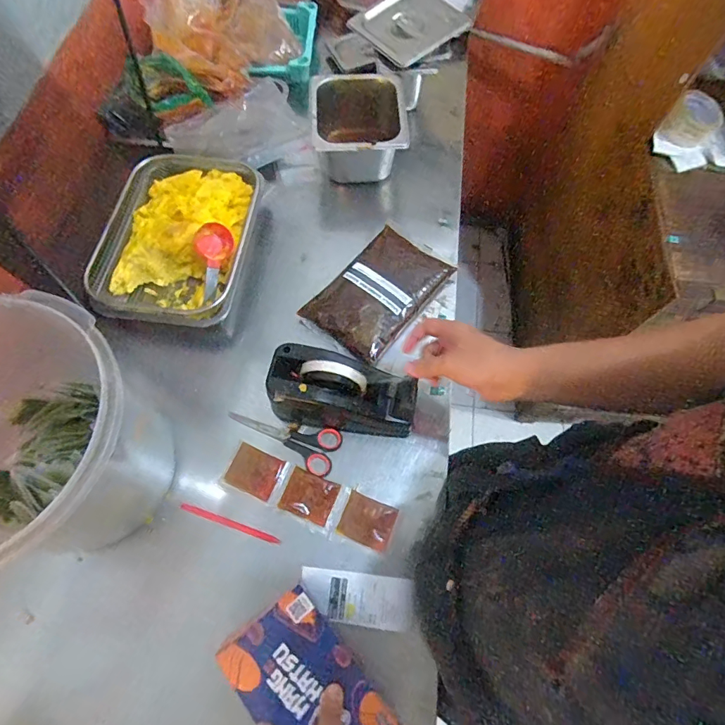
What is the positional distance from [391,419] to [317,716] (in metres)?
0.325

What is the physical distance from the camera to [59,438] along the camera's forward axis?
54.8cm

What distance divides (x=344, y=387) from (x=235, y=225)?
347 mm

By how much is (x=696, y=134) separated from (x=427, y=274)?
2.042 ft

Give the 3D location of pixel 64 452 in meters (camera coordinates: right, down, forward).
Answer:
(-0.369, 0.111, 0.544)

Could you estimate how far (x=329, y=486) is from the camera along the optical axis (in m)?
0.588

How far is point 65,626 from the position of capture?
2.443ft

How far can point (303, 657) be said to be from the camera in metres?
0.468

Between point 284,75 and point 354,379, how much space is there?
2.178 ft

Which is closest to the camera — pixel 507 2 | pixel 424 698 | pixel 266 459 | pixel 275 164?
pixel 424 698

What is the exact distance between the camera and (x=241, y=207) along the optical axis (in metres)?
0.716

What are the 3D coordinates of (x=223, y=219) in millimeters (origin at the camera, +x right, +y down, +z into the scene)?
(-221, -228, 698)

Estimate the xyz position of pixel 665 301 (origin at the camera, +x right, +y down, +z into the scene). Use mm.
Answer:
(568, -114, 823)

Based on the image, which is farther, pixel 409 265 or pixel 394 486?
pixel 409 265

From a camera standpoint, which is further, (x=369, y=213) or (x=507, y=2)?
(x=507, y=2)

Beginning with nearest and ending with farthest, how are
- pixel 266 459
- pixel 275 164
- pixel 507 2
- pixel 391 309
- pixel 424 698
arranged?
pixel 424 698, pixel 266 459, pixel 391 309, pixel 275 164, pixel 507 2

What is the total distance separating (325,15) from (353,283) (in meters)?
0.714

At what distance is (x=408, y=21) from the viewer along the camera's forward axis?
79.3 centimetres

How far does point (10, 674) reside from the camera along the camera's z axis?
67.9 centimetres

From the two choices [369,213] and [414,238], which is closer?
[414,238]

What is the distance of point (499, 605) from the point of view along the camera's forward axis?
45.6 centimetres

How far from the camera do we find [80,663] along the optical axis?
0.735m

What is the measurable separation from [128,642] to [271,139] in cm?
92.8
